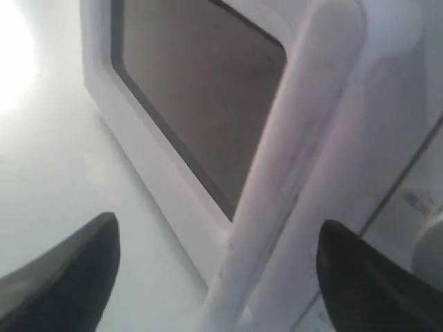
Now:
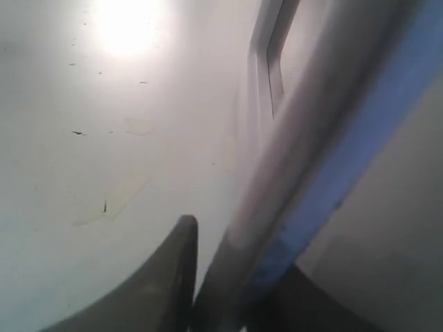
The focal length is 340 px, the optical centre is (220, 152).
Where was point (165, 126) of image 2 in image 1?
[11, 150]
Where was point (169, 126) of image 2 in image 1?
[16, 148]
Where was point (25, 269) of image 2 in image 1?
out of view
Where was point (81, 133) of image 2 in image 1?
out of view
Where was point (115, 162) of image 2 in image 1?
out of view
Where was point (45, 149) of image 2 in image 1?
out of view
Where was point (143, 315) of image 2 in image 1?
on the gripper
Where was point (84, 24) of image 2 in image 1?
out of view
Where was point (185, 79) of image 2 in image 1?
[25, 99]
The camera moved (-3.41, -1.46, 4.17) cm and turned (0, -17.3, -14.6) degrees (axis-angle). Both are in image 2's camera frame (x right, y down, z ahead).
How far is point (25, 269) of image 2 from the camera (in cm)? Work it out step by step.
Match in image 1: out of view, so can't triangulate
Depth by eye ≈ 21.3 cm
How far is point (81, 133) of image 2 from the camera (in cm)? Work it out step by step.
Match in image 1: out of view, so can't triangulate
Depth by eye ≈ 31.0 cm
